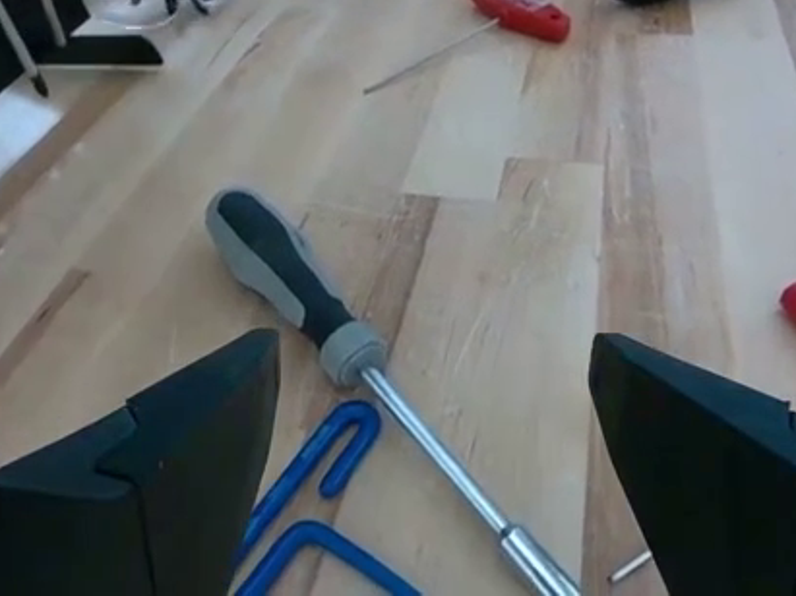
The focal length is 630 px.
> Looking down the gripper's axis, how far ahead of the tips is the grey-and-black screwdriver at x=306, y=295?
~11.3 cm
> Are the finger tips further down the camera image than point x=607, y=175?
yes
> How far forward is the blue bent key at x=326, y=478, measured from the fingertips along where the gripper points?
~6.4 cm
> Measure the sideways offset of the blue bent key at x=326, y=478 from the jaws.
2.7 cm to the left
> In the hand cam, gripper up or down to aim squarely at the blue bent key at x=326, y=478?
down
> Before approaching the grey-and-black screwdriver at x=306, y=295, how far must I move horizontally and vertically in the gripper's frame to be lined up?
3.7 cm to the left, 3.5 cm down
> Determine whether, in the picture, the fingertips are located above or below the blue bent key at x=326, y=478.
above
